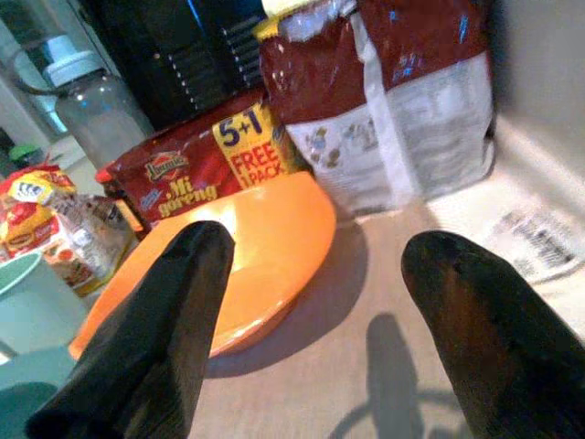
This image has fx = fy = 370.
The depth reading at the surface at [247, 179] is 33.2 centimetres.
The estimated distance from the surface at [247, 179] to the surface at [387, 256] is 14.1 centimetres.
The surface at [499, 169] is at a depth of 27.7 centimetres.
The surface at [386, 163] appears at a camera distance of 28.3 centimetres.
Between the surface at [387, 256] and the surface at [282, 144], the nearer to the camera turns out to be the surface at [387, 256].
